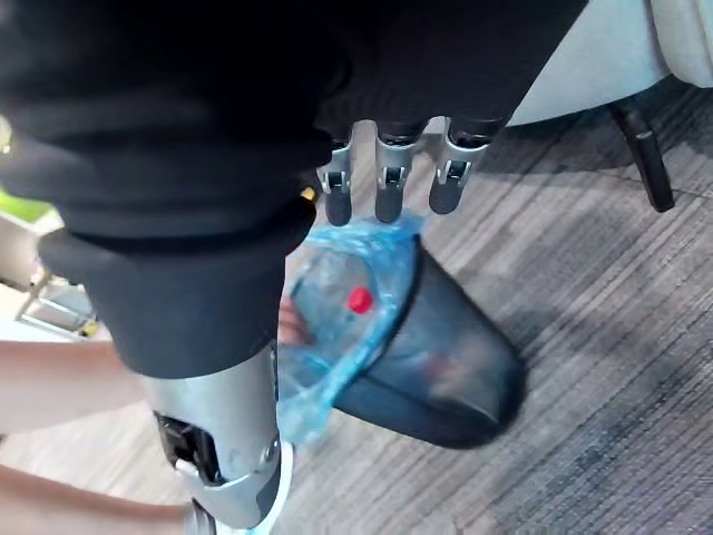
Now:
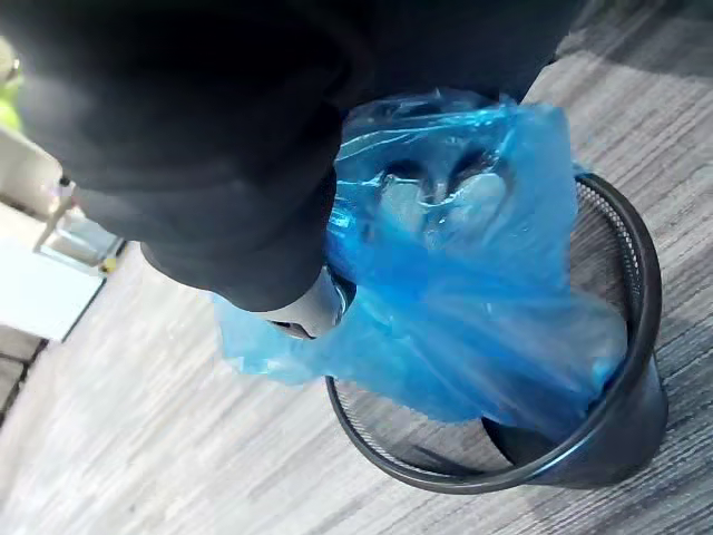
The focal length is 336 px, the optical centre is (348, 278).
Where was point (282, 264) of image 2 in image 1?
on the gripper
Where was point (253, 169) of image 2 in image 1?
on the gripper
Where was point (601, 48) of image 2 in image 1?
[433, 153]
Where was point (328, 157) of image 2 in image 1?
on the gripper
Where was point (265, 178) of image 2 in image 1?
on the gripper
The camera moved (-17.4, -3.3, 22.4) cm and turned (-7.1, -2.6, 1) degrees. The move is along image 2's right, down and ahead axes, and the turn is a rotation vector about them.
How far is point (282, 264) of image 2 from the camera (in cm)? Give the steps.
Match in image 1: it moves with the camera, so can't triangulate
Depth ≈ 7.3 cm
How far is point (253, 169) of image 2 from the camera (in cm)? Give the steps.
Match in image 1: it moves with the camera, so can't triangulate
Depth ≈ 5.1 cm
